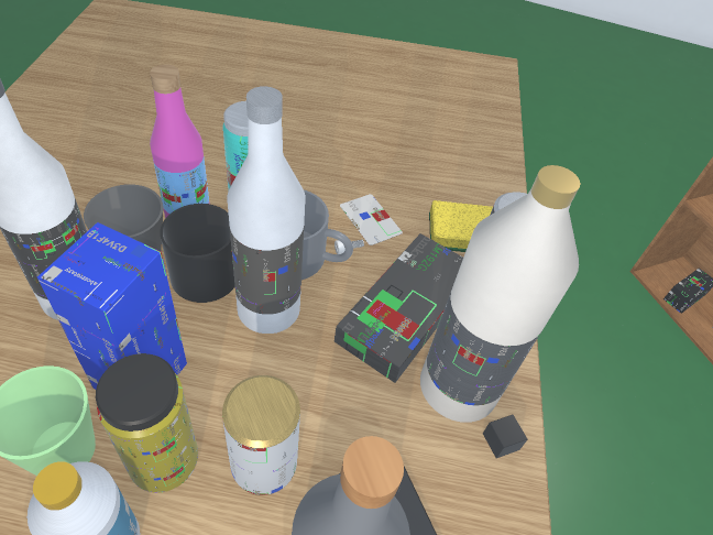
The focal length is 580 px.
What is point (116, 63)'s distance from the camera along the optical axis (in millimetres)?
999

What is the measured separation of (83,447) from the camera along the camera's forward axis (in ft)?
1.749

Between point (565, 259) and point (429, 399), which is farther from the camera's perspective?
point (429, 399)

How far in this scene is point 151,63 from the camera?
3.312ft

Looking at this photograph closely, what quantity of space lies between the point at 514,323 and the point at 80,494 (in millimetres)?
361

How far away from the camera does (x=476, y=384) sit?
576 mm

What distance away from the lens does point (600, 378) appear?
167.3 centimetres

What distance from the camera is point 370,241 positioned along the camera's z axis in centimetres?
79.0

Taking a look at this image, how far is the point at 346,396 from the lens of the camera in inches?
25.31

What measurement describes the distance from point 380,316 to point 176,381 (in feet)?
0.881

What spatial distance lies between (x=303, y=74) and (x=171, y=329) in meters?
0.618

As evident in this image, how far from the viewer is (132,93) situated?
95.0 centimetres

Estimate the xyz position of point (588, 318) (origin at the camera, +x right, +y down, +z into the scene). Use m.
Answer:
(0.695, 0.153, 1.801)

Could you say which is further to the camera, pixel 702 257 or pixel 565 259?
pixel 702 257

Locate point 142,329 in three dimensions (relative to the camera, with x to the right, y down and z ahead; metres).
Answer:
(-0.195, 0.056, 0.523)

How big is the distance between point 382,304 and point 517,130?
0.471 metres

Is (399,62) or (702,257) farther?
(702,257)
